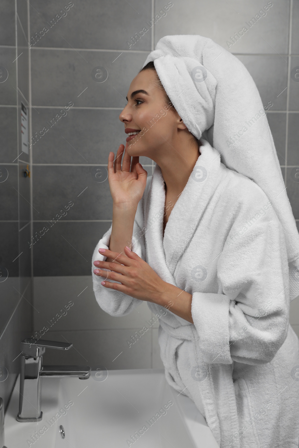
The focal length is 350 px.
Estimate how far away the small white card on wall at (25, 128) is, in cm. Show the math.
Opposite edges: (24, 104), (25, 153)
Real span: about 19.5 cm
Span in pixels = sqrt((25 - 24)^2 + (153 - 104)^2) = 49 px
Depth = focal length * real span / span in pixels = 350 * 19.5 / 49 = 139.3 cm
